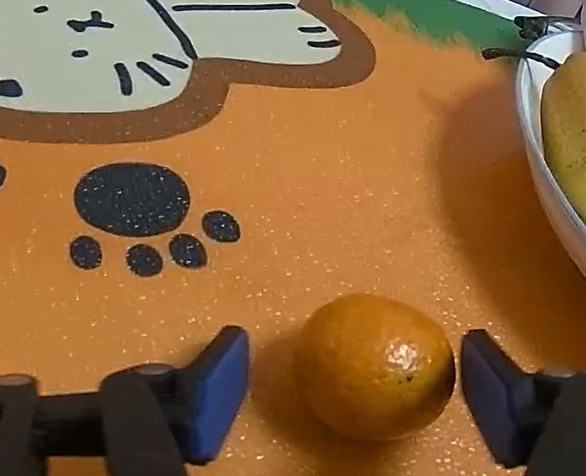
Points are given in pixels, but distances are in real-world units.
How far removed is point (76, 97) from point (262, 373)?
125mm

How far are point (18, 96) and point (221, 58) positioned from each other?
8.7 cm

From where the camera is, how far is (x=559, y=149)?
213 mm

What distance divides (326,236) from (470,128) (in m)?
0.100

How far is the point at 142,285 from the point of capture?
0.598ft

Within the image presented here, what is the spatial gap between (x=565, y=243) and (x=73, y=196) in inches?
6.47

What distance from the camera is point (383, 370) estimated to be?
14.1 centimetres

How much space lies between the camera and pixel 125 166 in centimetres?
20.9

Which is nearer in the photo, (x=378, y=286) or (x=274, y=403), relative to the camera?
(x=274, y=403)

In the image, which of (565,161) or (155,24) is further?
(155,24)

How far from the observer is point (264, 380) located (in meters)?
0.173

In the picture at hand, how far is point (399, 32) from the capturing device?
308mm

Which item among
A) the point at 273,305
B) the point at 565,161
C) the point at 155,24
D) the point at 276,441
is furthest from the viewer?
the point at 155,24

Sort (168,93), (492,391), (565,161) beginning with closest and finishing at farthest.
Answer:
1. (492,391)
2. (565,161)
3. (168,93)

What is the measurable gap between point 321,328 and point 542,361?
0.298 feet

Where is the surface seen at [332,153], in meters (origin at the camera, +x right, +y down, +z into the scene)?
(0.015, -0.032, 0.238)

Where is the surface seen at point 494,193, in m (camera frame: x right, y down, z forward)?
(0.080, -0.017, 0.246)

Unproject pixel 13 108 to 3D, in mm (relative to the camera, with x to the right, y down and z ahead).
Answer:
(-103, -45, 213)

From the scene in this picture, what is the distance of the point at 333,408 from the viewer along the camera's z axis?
0.481ft

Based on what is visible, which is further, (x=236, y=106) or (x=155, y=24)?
(x=155, y=24)

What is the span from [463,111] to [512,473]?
166mm

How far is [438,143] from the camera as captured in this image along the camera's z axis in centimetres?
25.6

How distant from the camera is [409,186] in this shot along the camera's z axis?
0.236 metres
